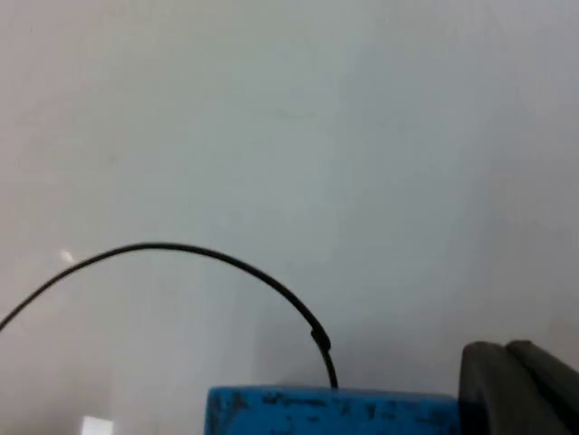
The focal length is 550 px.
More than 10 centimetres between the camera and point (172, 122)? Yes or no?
Yes.
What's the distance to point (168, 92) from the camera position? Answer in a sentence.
The camera is 20.1 centimetres from point (168, 92).
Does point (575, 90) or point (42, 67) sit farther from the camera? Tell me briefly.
Point (42, 67).
